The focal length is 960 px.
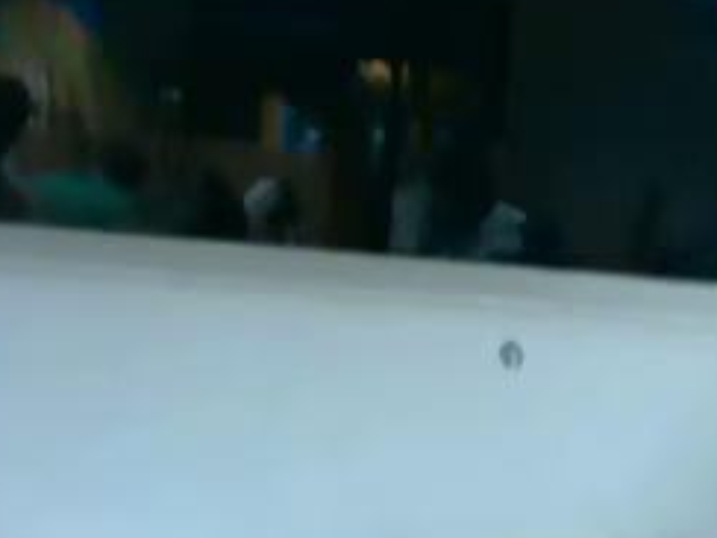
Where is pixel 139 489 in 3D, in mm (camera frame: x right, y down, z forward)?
(-151, 158, 723)

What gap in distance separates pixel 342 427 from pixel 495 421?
109 mm

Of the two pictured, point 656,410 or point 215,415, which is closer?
point 656,410

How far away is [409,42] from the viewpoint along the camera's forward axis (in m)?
0.69

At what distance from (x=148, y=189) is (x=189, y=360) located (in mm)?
125

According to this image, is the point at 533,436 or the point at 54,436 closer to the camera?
the point at 533,436

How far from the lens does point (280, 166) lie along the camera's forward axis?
71.0cm

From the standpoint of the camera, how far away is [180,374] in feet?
2.35

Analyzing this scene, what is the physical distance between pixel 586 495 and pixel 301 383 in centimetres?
21.9

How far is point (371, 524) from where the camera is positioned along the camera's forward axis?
69.3 cm

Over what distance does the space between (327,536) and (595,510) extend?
19.3cm

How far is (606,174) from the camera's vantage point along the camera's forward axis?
2.185 feet

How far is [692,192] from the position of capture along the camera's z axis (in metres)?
0.66

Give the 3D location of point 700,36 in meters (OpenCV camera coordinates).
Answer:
(0.243, -0.166, 0.651)

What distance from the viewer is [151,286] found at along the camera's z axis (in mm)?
719

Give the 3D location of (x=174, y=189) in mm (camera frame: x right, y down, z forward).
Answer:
(-125, -56, 724)

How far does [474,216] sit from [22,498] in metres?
0.38

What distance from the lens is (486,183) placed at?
0.68 meters

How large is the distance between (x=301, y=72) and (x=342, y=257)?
13.4 cm

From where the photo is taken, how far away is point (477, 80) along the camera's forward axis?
26.85 inches

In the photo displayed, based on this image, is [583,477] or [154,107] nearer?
[583,477]
